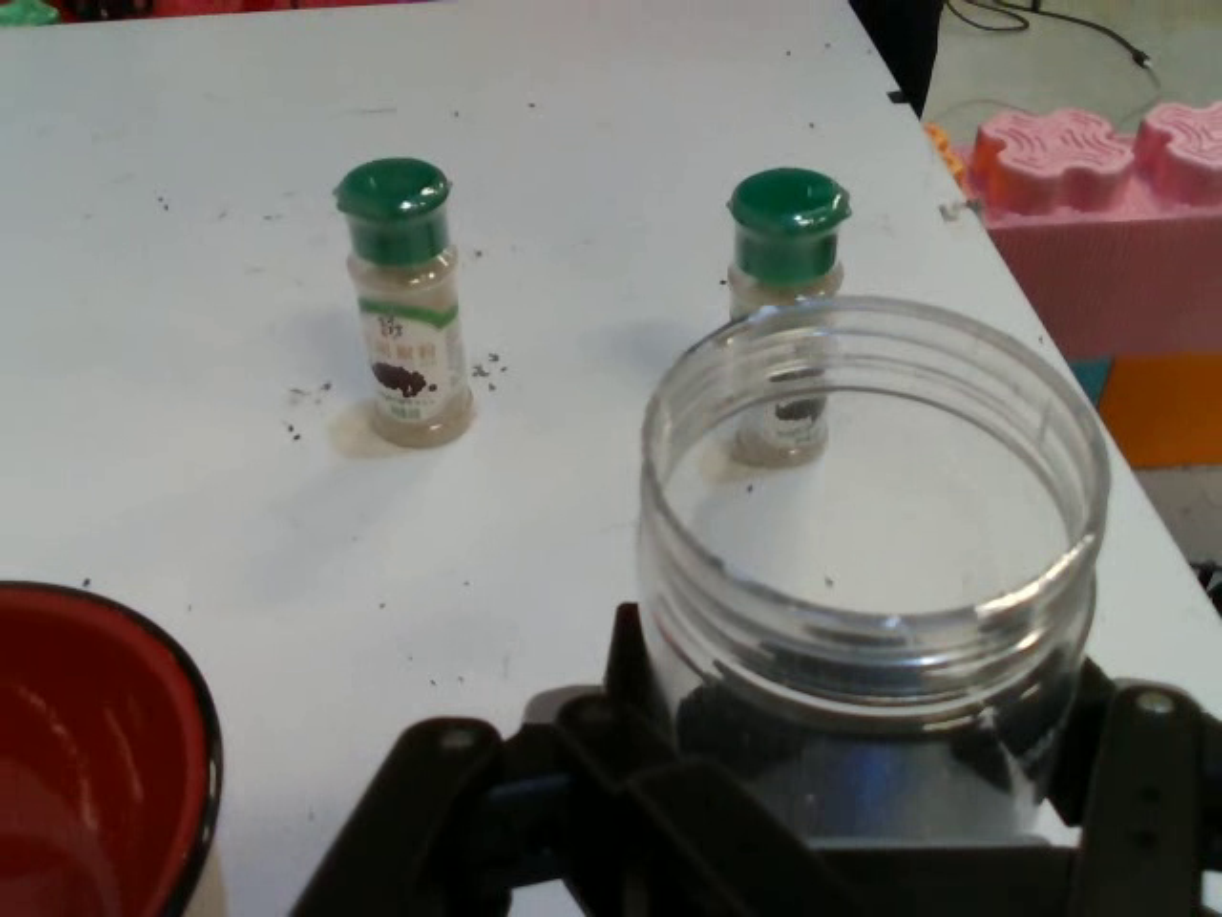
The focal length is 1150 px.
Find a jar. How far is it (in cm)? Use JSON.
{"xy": [392, 199], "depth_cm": 38.0}
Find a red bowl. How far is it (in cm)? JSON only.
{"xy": [107, 715], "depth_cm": 31.1}
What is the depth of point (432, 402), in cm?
43.2
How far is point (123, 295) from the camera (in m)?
0.529
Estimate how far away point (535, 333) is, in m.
0.498
